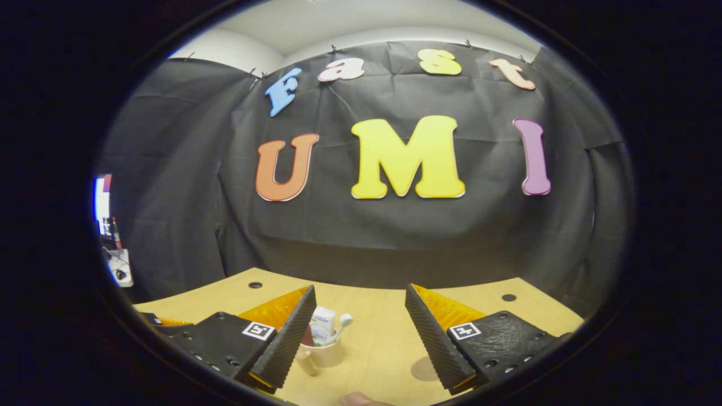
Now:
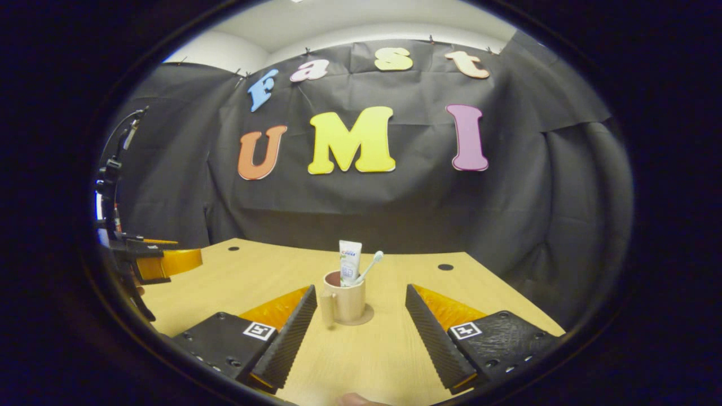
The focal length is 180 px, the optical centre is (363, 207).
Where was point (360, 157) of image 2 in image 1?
[421, 179]
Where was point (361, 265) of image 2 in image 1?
hidden
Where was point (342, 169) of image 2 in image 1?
[398, 193]
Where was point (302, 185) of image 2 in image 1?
[342, 212]
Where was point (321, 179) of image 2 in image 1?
[369, 204]
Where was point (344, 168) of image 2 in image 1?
[401, 192]
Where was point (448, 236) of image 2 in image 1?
[509, 267]
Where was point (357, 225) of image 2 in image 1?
[420, 265]
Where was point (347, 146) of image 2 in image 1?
[404, 163]
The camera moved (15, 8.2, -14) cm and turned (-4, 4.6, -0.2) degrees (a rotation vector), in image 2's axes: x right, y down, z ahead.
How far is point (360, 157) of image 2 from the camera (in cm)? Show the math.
Same point in image 1: (421, 179)
Lens distortion: too large to triangulate
Depth by eye ≈ 67.2 cm
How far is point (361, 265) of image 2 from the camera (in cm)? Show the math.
Same point in image 1: hidden, so can't triangulate
Depth by eye ≈ 59.9 cm
